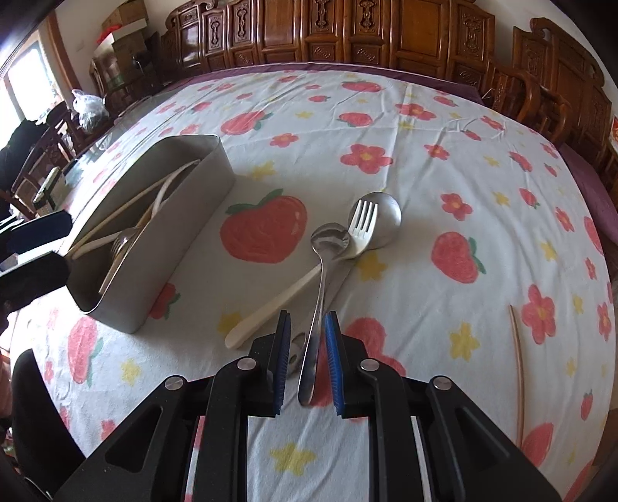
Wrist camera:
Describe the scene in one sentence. A robot gripper reaches over a table with a fruit-and-flower patterned cloth, where a few utensils lie next to a container holding more of them, with carved wooden furniture behind.
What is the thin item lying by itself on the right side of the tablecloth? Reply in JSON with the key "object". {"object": "thin brown stick"}
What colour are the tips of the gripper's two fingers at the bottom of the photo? The tips of the gripper's fingers are blue.
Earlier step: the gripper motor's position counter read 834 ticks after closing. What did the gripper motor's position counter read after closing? The counter read 834 ticks.
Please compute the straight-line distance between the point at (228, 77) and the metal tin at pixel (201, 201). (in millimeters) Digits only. 591
